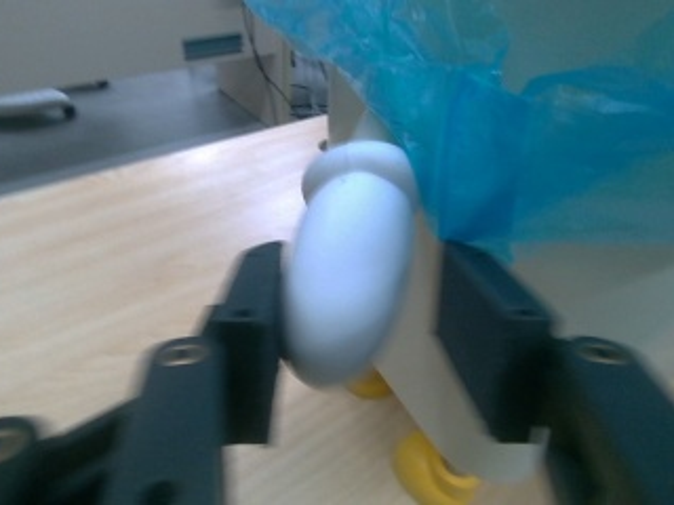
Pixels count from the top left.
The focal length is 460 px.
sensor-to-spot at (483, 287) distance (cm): 8.3
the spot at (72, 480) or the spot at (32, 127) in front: spot at (72, 480)
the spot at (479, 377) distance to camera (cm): 8.3
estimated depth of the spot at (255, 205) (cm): 44.5
